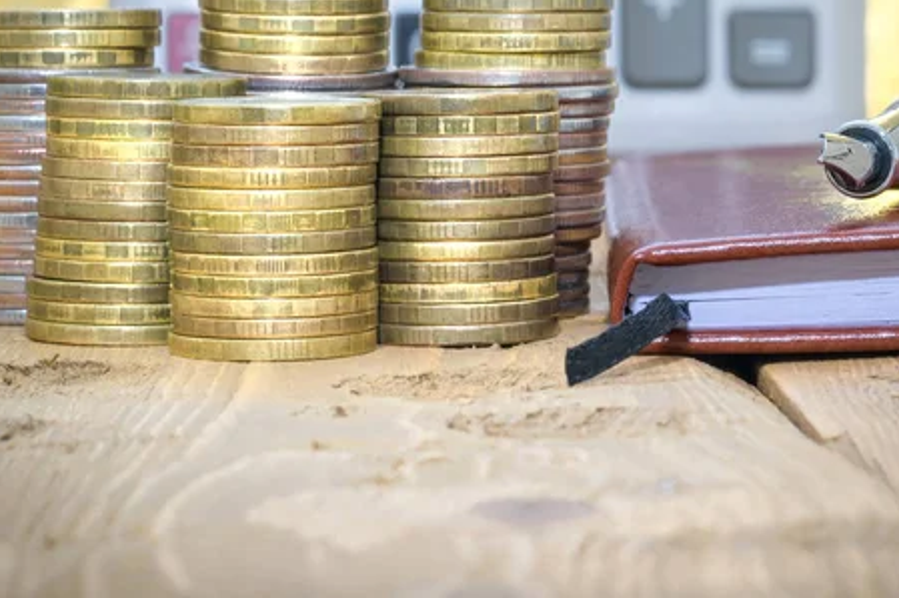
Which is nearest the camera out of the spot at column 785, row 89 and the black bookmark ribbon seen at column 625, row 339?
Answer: It looks like the black bookmark ribbon seen at column 625, row 339 is nearer.
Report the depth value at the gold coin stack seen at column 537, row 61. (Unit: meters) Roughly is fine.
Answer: Around 0.38 m.
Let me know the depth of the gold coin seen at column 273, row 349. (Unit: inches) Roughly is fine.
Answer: The depth is 13 in.
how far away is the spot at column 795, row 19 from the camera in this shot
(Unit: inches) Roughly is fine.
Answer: The camera is 20 in from the spot at column 795, row 19.
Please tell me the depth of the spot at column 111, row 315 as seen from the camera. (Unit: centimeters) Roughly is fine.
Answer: It's about 34 cm away.
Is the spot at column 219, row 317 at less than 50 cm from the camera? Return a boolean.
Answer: true
